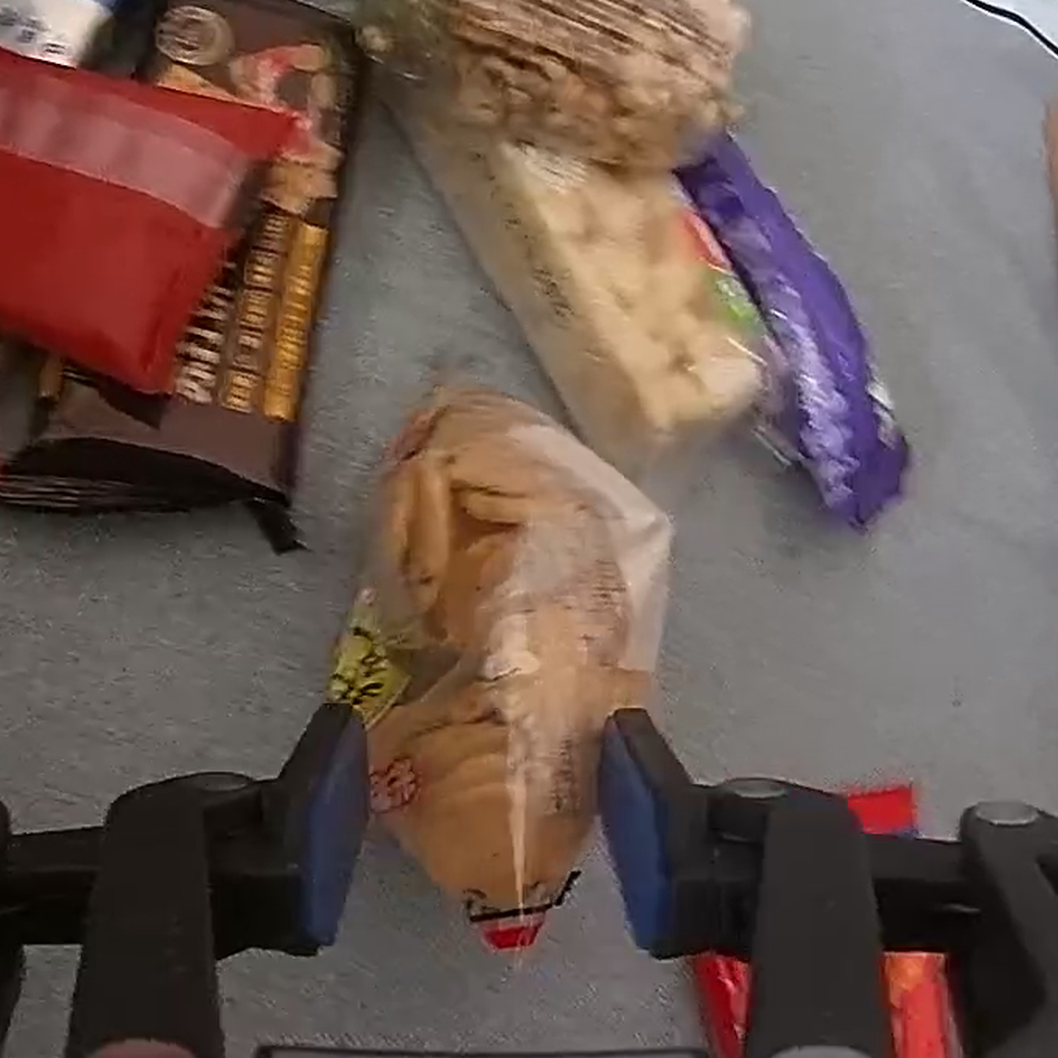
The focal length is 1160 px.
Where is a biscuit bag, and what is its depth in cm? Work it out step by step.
Position in the image: (515, 596)
Edge pixels: (389, 646), (646, 701)
Size in pixels = √((646 - 389)² + (701 - 646)²) = 263 px
True size ≈ 3.5 cm
Depth = focal length · true size / size in pixels = 1160 · 3.5 / 263 = 15.4 cm
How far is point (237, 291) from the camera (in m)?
0.20
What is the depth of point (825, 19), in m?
0.33
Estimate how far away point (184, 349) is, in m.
0.19
